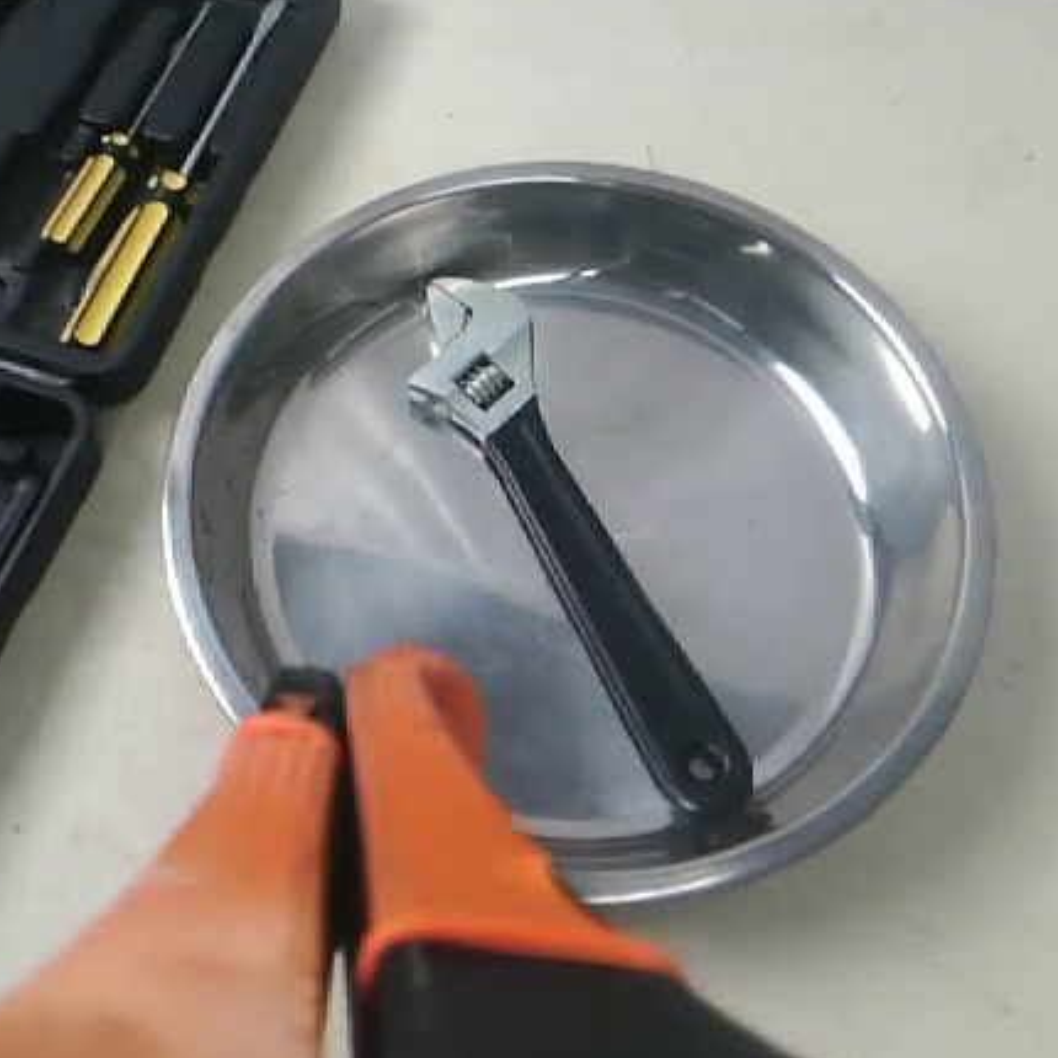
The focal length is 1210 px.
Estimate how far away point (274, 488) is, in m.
0.40
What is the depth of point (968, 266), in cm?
41.8
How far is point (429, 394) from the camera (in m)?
0.40
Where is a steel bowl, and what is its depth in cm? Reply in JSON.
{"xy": [761, 429], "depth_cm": 39.2}
